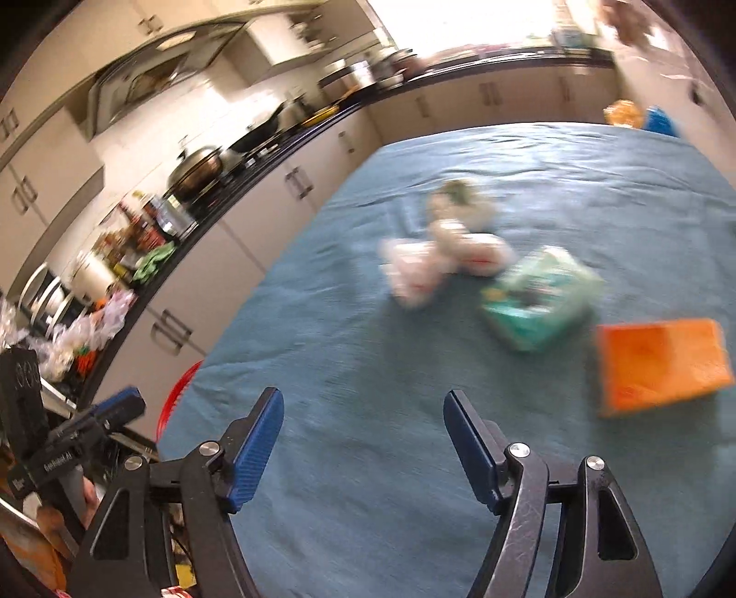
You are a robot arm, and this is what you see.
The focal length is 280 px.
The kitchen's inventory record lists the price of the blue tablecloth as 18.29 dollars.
(1) Tell me the distance between point (178, 131) and the spot at (465, 202). Answer in inches. Number only.
Solution: 64.1
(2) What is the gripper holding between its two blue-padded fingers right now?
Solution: Nothing, it's open and empty
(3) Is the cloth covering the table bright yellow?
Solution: No, the cloth is blue.
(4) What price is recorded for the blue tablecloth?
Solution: 18.29 dollars
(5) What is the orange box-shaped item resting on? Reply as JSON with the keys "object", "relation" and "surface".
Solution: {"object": "orange box-shaped item", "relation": "on", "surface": "blue cloth"}
